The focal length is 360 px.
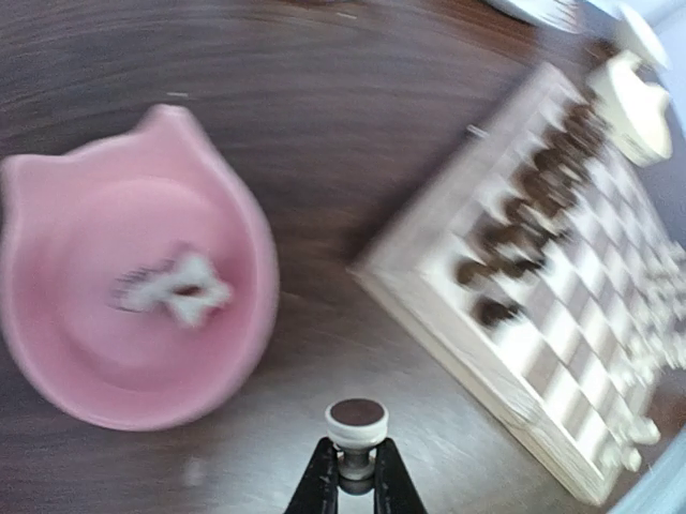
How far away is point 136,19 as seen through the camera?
180mm

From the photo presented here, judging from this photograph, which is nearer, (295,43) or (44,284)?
(44,284)

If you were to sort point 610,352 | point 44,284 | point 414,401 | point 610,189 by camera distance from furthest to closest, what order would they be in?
point 610,189
point 610,352
point 414,401
point 44,284

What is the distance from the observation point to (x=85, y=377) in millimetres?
129

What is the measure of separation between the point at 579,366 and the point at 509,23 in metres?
0.350

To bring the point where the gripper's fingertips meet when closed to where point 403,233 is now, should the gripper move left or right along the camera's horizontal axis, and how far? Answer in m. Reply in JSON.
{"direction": "right", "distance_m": 0.025}

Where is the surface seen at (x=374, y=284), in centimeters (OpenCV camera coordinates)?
(1.1, 0.9, 18.6)

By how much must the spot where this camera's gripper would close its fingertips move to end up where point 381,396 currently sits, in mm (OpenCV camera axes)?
(15, 20, 102)

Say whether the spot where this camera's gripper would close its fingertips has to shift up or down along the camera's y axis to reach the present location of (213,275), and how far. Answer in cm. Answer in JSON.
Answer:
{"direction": "up", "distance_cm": 4.9}

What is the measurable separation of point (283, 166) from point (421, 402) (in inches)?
6.28

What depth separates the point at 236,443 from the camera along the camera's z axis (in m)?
0.165

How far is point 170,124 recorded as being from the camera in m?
0.129

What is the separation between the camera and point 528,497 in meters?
0.217

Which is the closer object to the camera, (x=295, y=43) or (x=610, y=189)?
(x=295, y=43)

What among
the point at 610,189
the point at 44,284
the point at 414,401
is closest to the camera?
the point at 44,284

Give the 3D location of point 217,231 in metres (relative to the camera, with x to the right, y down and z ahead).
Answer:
(-0.065, -0.017, 0.164)

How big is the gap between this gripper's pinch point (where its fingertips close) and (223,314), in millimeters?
93

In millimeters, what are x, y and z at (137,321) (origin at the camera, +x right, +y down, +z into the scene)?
(-104, 26, 152)

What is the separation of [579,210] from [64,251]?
340mm

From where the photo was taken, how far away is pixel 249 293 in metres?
0.147

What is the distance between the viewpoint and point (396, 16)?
251 millimetres

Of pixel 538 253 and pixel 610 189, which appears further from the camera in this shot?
pixel 610 189

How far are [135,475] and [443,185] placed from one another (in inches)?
9.27

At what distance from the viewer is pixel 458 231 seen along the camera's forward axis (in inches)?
7.84

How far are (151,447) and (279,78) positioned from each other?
22.8cm

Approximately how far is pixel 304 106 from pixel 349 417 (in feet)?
0.610

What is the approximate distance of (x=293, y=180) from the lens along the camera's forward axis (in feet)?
0.652
